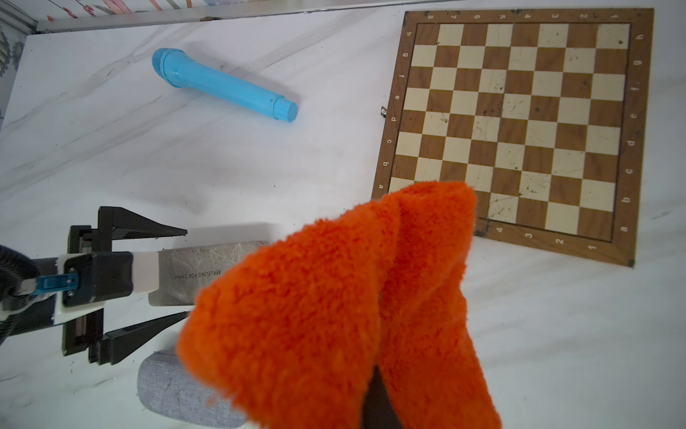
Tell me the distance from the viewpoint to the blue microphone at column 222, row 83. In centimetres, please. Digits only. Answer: 32.5
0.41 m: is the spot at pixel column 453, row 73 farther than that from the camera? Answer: no
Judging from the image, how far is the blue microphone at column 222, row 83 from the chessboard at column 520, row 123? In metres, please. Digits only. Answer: 0.362
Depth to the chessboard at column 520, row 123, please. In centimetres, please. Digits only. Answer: 25.1
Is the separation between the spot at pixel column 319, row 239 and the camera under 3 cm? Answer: no
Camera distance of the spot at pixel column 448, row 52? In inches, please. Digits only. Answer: 10.9
